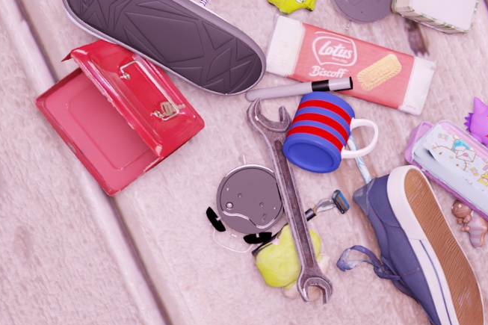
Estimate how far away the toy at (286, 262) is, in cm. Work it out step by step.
Edge pixels: (263, 280), (320, 237)
True size ≈ 9.4 cm
Size in the image = √((320 - 263)² + (280 - 237)²) = 71 px
Focal length ≈ 690 px
Depth = focal length · true size / size in the image = 690 · 9.4 / 71 = 91.4 cm
